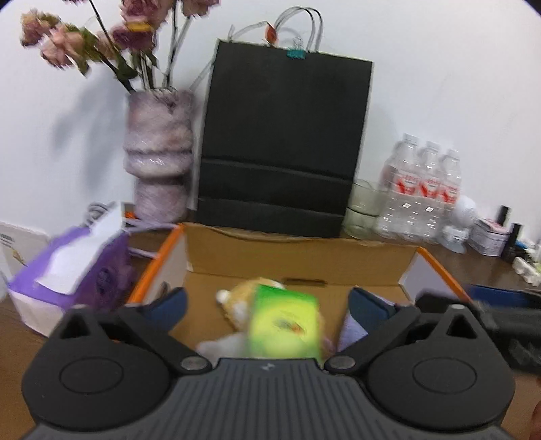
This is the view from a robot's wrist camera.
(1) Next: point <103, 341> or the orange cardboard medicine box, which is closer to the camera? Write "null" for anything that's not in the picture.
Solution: null
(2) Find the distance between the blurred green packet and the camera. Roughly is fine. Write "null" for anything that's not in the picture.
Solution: roughly 162 mm
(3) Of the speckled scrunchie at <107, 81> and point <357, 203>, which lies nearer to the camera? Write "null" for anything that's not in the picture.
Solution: null
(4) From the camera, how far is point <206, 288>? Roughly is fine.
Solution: roughly 301 mm
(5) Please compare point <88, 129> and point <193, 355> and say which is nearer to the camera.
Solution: point <193, 355>
